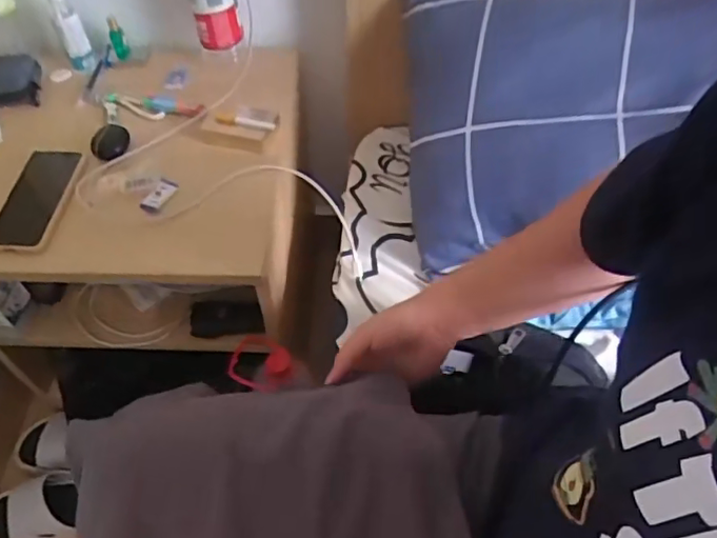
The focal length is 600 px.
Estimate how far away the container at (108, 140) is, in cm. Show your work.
Edges: (90, 143), (130, 143)
Physical size ≈ 5.2 cm
Size in the image = 130 - 90 = 40 px
Depth = focal length · physical size / size in the image = 600 · 5.2 / 40 = 78.0 cm
